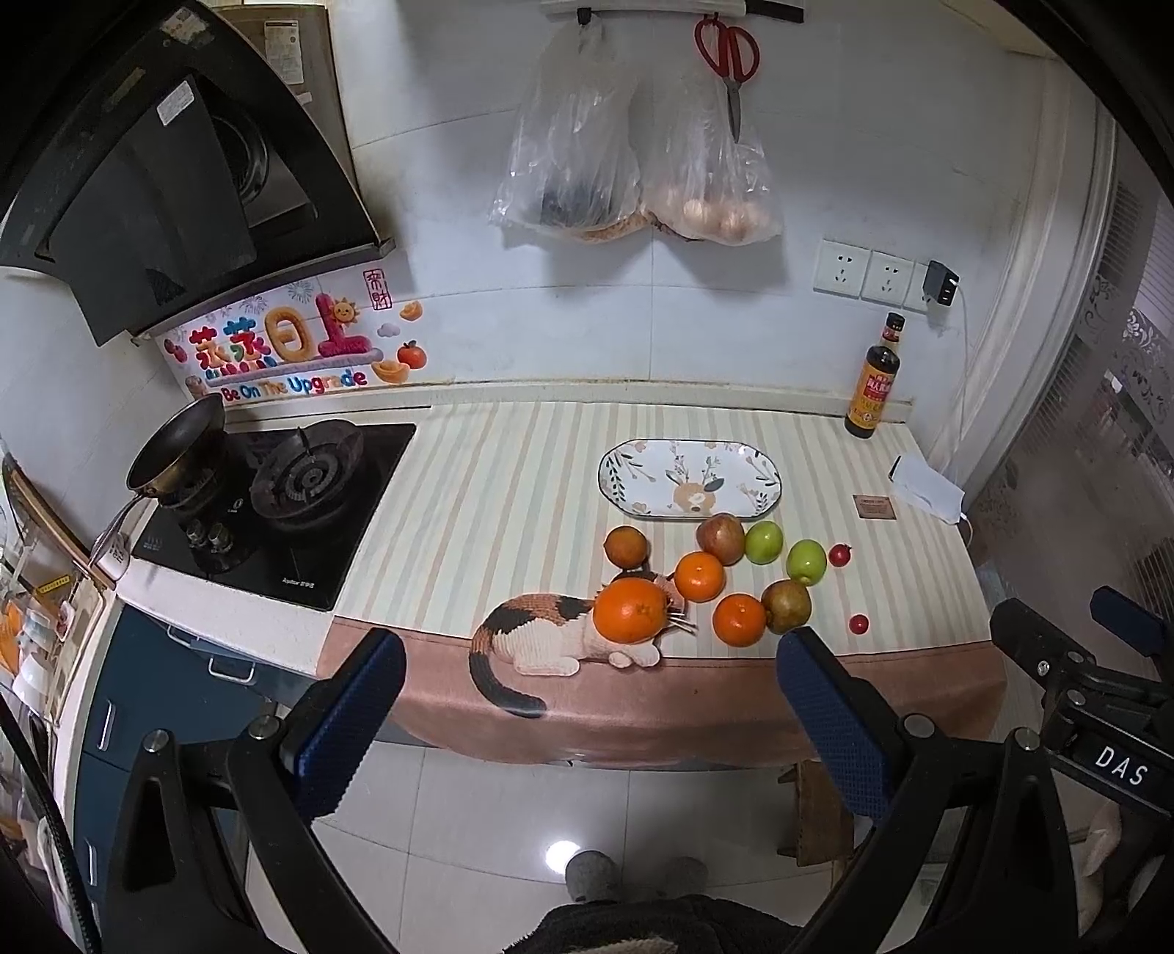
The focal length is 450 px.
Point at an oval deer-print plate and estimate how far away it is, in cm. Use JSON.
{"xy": [650, 478], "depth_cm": 67.4}
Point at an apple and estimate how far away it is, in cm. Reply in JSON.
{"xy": [805, 561], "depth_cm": 52.1}
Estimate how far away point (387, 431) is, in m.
0.796
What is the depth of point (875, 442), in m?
0.717
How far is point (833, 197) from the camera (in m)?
0.475
